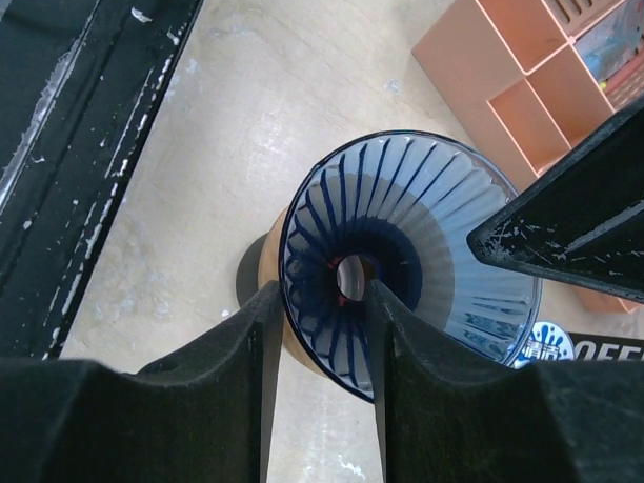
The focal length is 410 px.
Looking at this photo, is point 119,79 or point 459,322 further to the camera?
point 119,79

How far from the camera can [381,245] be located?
196 mm

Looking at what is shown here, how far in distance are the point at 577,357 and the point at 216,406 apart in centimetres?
37.9

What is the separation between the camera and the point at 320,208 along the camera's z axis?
0.499ft

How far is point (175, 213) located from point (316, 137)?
0.439ft

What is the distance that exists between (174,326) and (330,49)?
0.273 m

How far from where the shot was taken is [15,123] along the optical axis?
0.283 metres

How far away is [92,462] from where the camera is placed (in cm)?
3.7

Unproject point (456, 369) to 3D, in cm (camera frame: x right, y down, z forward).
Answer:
(2.3, 2.2, 7.0)

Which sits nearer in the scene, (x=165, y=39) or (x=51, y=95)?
(x=51, y=95)

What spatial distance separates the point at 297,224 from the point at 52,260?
0.754 feet

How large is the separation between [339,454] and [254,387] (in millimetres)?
272

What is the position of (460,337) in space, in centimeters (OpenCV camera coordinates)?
(5.3, 3.7, 15.7)

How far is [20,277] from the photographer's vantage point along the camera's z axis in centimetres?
27.5

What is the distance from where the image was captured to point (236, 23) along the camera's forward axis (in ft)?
1.149

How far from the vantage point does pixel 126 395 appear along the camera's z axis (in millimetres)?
42

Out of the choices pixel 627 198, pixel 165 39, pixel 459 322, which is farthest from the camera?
pixel 165 39

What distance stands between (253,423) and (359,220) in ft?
0.362

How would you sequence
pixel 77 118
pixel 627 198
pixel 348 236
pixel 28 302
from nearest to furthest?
pixel 627 198 < pixel 348 236 < pixel 28 302 < pixel 77 118

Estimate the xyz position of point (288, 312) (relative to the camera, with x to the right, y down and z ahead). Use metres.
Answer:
(-0.010, 0.022, 0.127)

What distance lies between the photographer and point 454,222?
16.8 centimetres

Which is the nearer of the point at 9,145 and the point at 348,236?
the point at 348,236

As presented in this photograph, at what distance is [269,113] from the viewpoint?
0.348 metres
